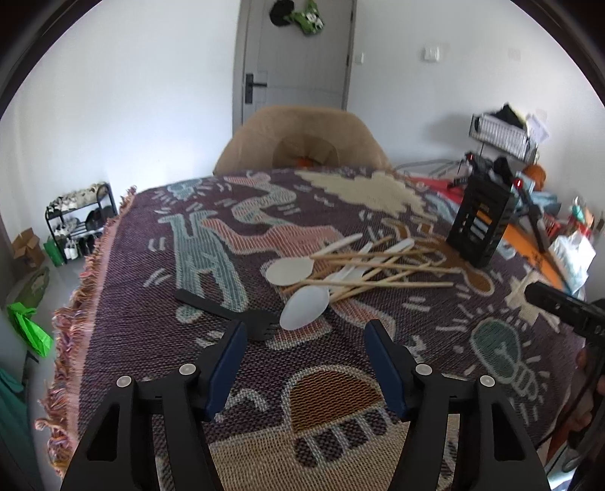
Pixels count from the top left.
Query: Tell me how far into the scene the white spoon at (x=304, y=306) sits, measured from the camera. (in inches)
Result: 7.4 inches
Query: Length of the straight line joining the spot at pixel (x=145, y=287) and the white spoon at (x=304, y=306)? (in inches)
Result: 6.6 inches
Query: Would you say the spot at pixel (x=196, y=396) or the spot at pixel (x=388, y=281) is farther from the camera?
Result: the spot at pixel (x=388, y=281)
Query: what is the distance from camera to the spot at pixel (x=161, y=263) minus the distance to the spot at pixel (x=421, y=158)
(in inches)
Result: -31.4 inches
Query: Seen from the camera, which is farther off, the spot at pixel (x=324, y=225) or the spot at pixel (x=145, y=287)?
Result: the spot at pixel (x=324, y=225)
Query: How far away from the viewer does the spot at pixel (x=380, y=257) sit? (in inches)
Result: 10.5 inches
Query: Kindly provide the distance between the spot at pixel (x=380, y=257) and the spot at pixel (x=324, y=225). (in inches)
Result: 3.8 inches
